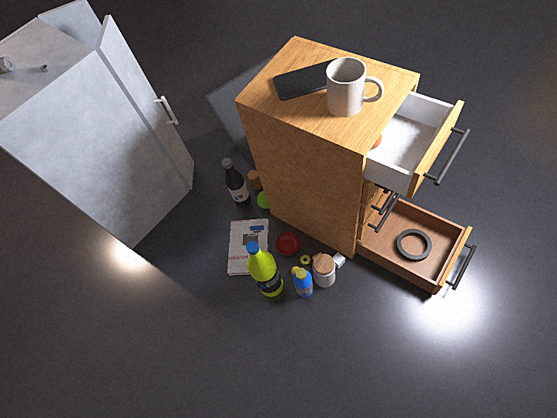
**Question:** Determine whether the jar seen at (324, 270) is located at a distance greater than 40 centimetres from the camera. Return a boolean.
**Answer:** true

**Question:** Determine whether the bowl seen at (287, 243) is located at a distance greater than 70 centimetres from the camera. Return a boolean.
**Answer:** true

**Question:** Determine whether the point at (407, 276) is located at a distance greater than 300 centimetres from the camera. Return a boolean.
**Answer:** false

**Question:** Determine whether the phone seen at (301, 81) is located at a distance greater than 30 centimetres from the camera. Return a boolean.
**Answer:** true

